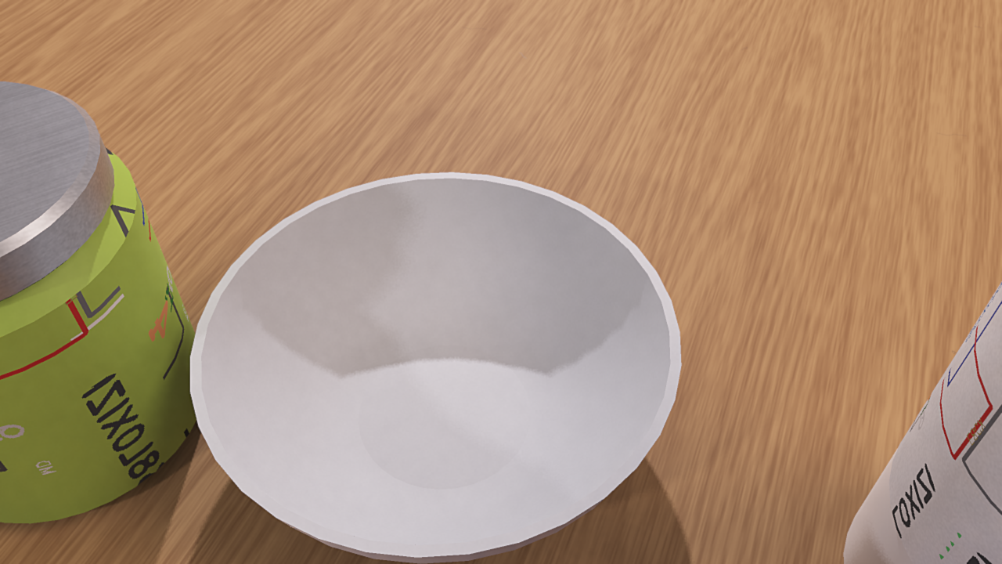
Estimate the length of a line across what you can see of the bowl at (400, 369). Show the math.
Physical size: about 13.5 cm
Endpoints: (190, 379), (680, 356)
Size in the image = sqrt((680 - 190)^2 + (379 - 356)^2) = 491 px
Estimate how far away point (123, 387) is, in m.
0.234
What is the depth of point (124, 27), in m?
0.445
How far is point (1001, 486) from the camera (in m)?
0.171
